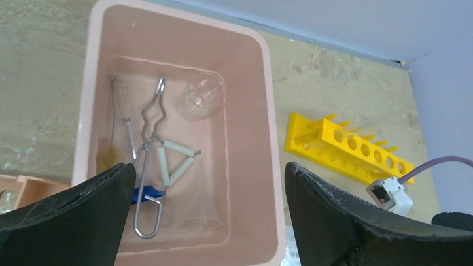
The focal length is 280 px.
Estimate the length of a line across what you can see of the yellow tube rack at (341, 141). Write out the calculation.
Physical size ~ 23.2 cm
Edges: (288, 123), (406, 172)
Size in pixels = sqrt((406 - 288)**2 + (172 - 123)**2) = 128 px
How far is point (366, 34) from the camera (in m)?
0.649
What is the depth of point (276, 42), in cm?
58.2
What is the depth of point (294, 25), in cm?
60.0
